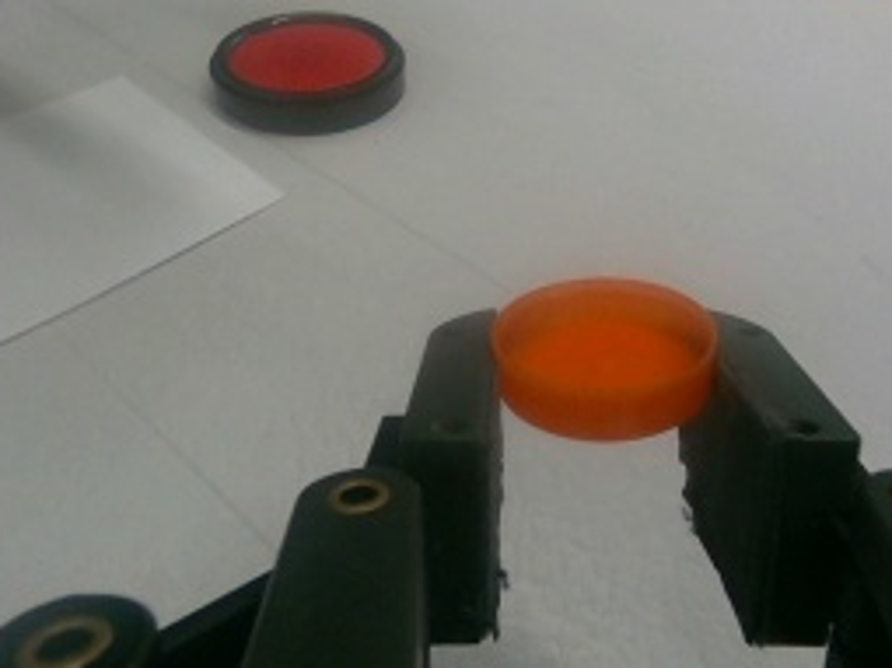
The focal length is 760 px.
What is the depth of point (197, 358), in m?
0.19
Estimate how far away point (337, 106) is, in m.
0.26
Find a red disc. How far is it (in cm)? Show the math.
Position in the image: (309, 71)
Opposite edges: (211, 71), (404, 71)
Apparent size = 404 - 211 = 193 px
Actual size ≈ 6.6 cm
Depth = focal length · actual size / apparent size = 760 · 6.6 / 193 = 26.0 cm
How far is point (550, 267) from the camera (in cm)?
22.1
